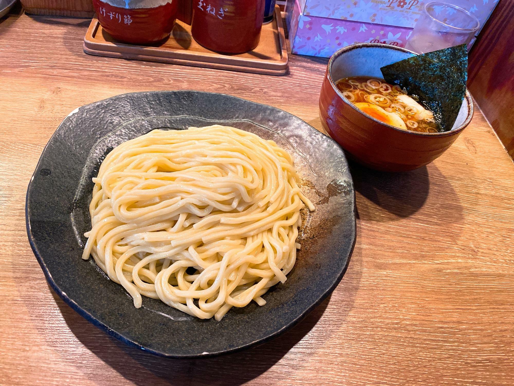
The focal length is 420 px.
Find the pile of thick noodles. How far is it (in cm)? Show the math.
Location: (197, 217)
Edge pixels: (92, 221), (312, 209)
Span in pixels = √((312 − 92)² + (221 − 209)²) = 220 px
Real span ≈ 16.9 cm
Depth = focal length × real span ÷ span in pixels = 420 × 16.9 ÷ 220 = 32.3 cm
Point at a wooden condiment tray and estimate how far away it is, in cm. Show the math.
Location: (194, 52)
Edge pixels: (83, 44), (285, 53)
Span in pixels = √((285 − 83)² + (53 − 44)²) = 202 px
Real span ≈ 24.7 cm
Depth = focal length × real span ÷ span in pixels = 420 × 24.7 ÷ 202 = 51.4 cm
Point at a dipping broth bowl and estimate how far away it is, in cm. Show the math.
Location: (370, 129)
Edge pixels: (327, 67), (429, 162)
Span in pixels = √((429 − 327)² + (162 − 67)²) = 139 px
Real span ≈ 12.2 cm
Depth = focal length × real span ÷ span in pixels = 420 × 12.2 ÷ 139 = 36.9 cm
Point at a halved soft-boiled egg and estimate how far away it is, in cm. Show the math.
Location: (381, 114)
Edge pixels: (354, 103), (406, 127)
Span in pixels = √((406 − 354)² + (127 − 103)²) = 57 px
Real span ≈ 5.4 cm
Depth = focal length × real span ÷ span in pixels = 420 × 5.4 ÷ 57 = 39.8 cm
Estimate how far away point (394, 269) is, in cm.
35.3
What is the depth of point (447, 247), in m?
0.375
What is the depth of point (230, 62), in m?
0.516
